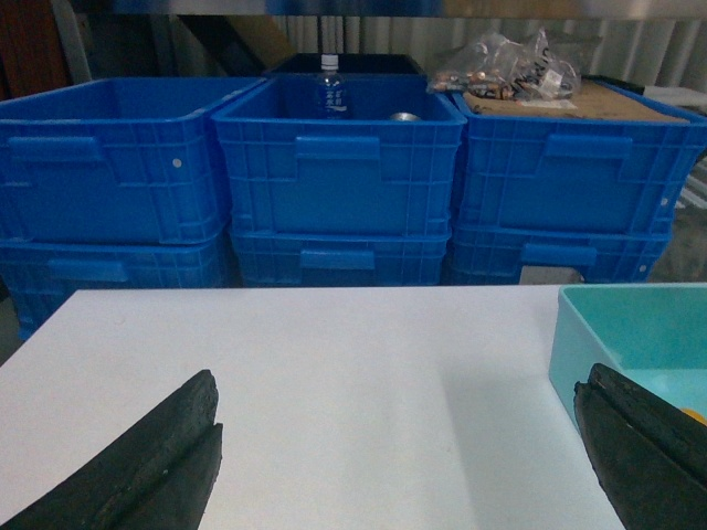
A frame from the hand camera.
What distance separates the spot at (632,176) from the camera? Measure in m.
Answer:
0.599 m.
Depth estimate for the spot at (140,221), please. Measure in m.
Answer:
0.569 m.
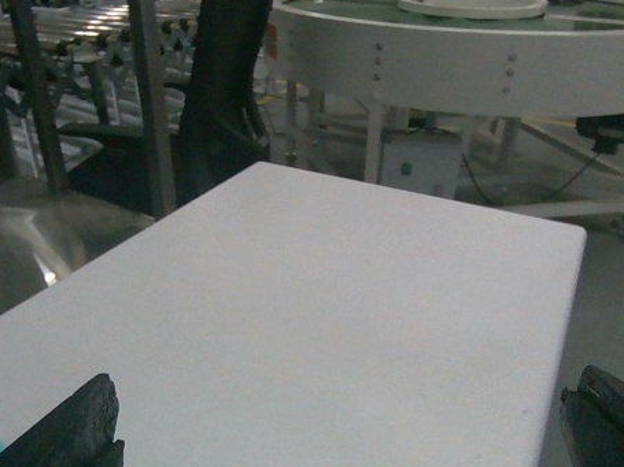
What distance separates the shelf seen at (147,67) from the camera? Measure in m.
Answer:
1.076 m.
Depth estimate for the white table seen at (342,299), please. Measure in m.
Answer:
0.574 m.
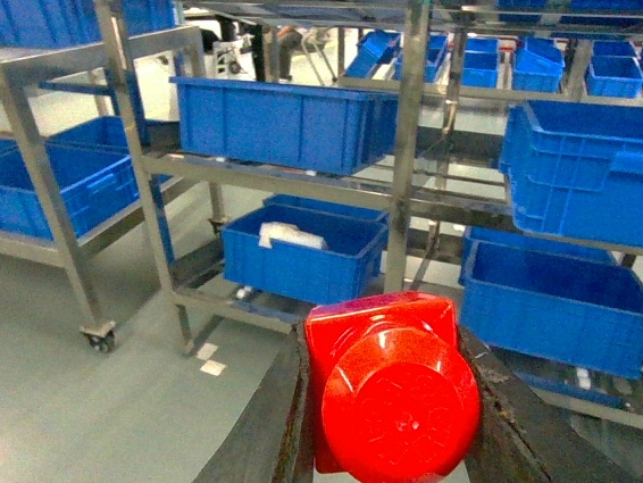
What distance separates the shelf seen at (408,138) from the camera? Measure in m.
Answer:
0.857 m.
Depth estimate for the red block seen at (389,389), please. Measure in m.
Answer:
0.073 m.
